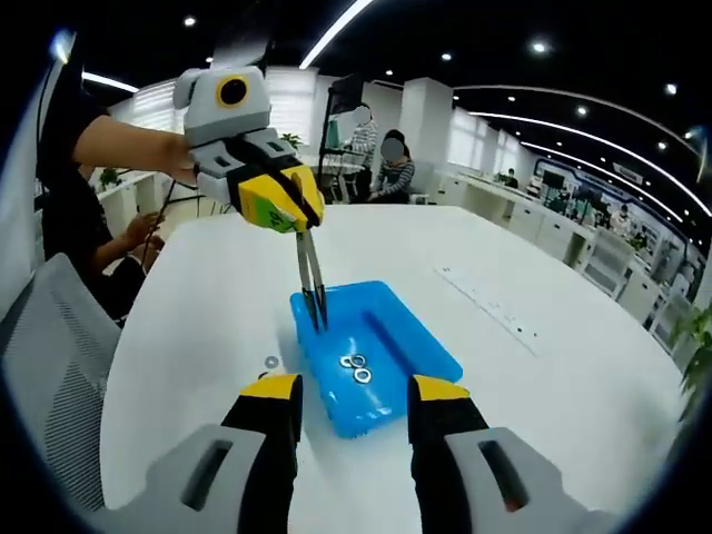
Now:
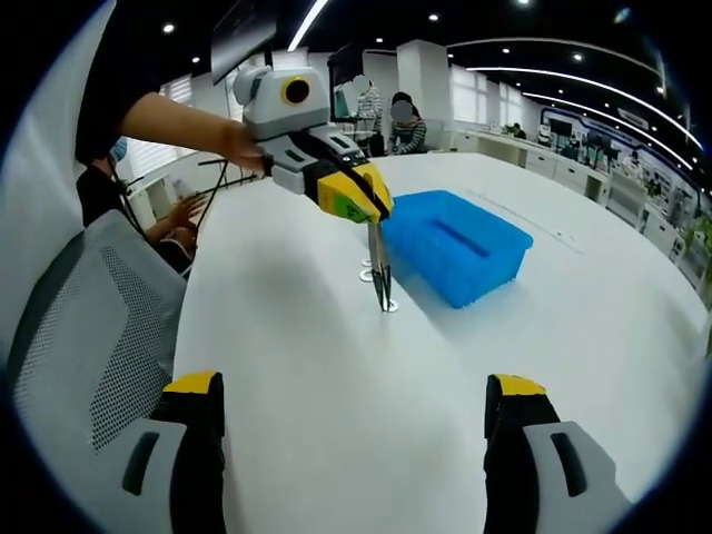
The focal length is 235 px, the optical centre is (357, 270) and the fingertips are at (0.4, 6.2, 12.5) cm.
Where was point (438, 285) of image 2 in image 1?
[335, 409]
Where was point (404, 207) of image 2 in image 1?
[340, 298]
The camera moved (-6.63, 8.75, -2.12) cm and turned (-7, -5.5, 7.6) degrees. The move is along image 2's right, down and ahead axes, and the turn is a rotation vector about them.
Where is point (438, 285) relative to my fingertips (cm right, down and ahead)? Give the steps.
Match in image 1: (335, 409)
Lens distortion: too large to triangulate
Depth by eye ≈ 21.8 cm
Right of the camera ≈ 7.9 cm
Down from the camera ≈ 1.4 cm
From the fingertips = (right, down, depth) − fingertips = (7.9, 1.4, 21.8) − (0.4, 6.2, 12.5) = (7.5, -4.8, 9.3) cm
Between the fingers? no
